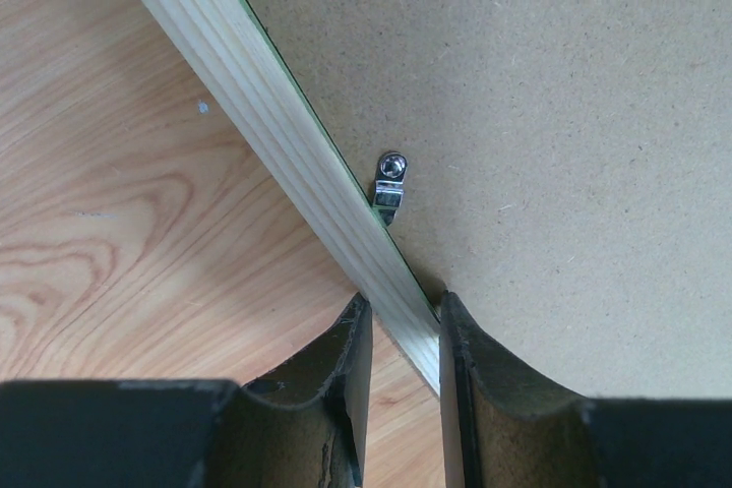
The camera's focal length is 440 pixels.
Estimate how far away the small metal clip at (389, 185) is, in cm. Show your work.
Real span ~ 2.1 cm
Edge pixels: (384, 220), (394, 152)
Apparent span = sqrt((394 - 384)**2 + (220 - 152)**2) = 69 px
Distance = focal length * real span / apparent span = 440 * 2.1 / 69 = 13.4 cm
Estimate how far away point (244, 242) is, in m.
0.131
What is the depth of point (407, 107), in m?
0.117
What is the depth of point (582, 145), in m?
0.135
